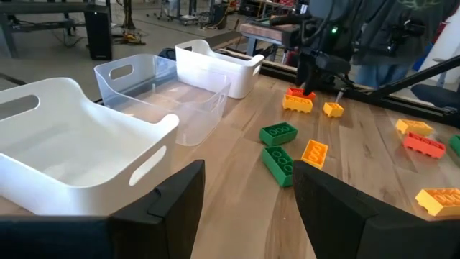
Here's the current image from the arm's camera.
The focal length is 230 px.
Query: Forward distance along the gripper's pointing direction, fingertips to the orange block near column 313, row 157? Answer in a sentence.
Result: Along where the gripper points, the separation between its tips and the orange block near column 313, row 157 is 0.224 meters.
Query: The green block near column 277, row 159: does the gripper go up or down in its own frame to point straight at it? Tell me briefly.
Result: It's down in the gripper's frame.
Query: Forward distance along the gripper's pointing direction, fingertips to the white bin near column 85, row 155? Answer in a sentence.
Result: Along where the gripper points, the separation between its tips and the white bin near column 85, row 155 is 0.179 meters.
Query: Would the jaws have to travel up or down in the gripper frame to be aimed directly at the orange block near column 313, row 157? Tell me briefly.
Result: Move the gripper down.
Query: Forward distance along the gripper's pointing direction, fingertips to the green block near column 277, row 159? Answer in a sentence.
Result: Along where the gripper points, the separation between its tips and the green block near column 277, row 159 is 0.210 meters.
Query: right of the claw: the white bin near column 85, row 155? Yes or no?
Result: No
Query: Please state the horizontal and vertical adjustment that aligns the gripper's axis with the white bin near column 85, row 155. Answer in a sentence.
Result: It's 0.205 meters left and 0.079 meters down in the gripper's frame.
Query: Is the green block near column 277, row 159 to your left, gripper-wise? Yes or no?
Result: No
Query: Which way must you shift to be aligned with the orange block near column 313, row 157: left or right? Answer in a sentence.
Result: With the gripper as reference, the orange block near column 313, row 157 sits to the right.
